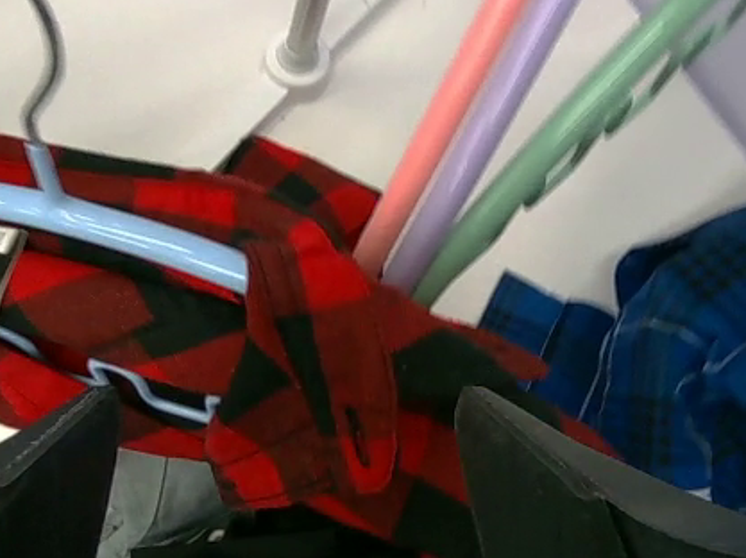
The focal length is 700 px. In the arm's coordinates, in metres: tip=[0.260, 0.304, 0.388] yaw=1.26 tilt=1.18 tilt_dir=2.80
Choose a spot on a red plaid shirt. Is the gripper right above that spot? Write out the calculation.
Red plaid shirt: at (337, 380)
Going straight down, the gripper lands at: (271, 443)
Error right in the picture ~ 0.018 m
Error up in the picture ~ 0.015 m
Picture right, in the arm's axes = (cos(yaw), sin(yaw)) = (cos(1.26), sin(1.26)) = (0.306, 0.952)
Picture up, in the arm's axes = (-sin(yaw), cos(yaw)) = (-0.952, 0.306)
Move = error right * picture right + error up * picture up = 0.018 * (0.306, 0.952) + 0.015 * (-0.952, 0.306) = (-0.009, 0.022) m
Target = tip + move = (0.260, 0.304) + (-0.009, 0.022) = (0.251, 0.326) m
Length of the move = sqrt((-0.009)**2 + 0.022**2) = 0.024 m
Lined up (within 0.02 m)? 0.024 >= 0.02, so no
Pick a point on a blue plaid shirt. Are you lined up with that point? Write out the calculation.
Blue plaid shirt: at (720, 381)
Going straight down, the gripper lands at: (271, 443)
Error right in the picture ~ 0.263 m
Error up in the picture ~ 0.053 m
Picture right, in the arm's axes = (cos(yaw), sin(yaw)) = (cos(1.26), sin(1.26)) = (0.306, 0.952)
Picture up, in the arm's axes = (-sin(yaw), cos(yaw)) = (-0.952, 0.306)
Move = error right * picture right + error up * picture up = 0.263 * (0.306, 0.952) + 0.053 * (-0.952, 0.306) = (0.030, 0.267) m
Target = tip + move = (0.260, 0.304) + (0.030, 0.267) = (0.290, 0.571) m
Length of the move = sqrt(0.030**2 + 0.267**2) = 0.269 m
Lined up (within 0.02 m)? 0.269 >= 0.02, so no
